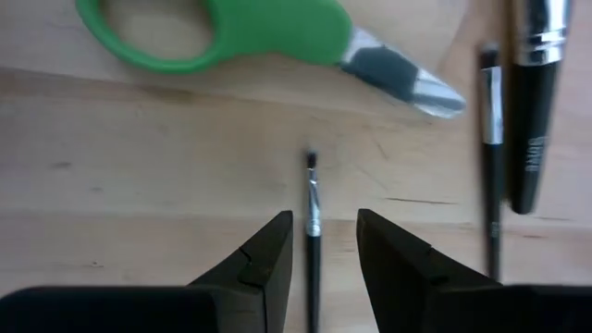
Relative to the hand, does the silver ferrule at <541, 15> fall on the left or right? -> right
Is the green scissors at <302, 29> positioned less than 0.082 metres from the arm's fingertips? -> yep
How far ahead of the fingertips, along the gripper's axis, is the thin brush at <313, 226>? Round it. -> 1 centimetre
